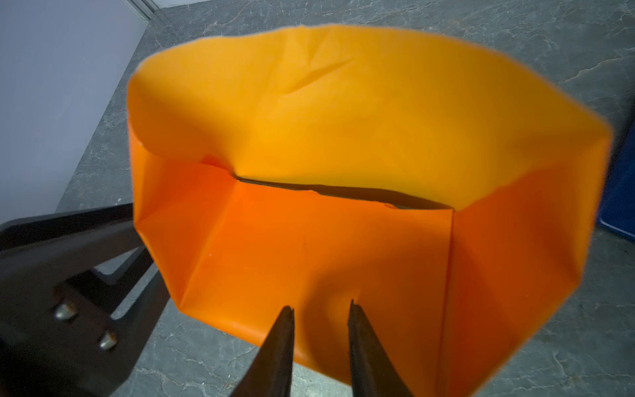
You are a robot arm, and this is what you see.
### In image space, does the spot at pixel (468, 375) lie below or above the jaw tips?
below

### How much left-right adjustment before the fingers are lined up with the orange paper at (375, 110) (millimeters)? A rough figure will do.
right by 19

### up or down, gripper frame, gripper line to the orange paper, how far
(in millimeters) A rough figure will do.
up by 76

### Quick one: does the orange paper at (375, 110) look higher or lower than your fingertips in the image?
higher

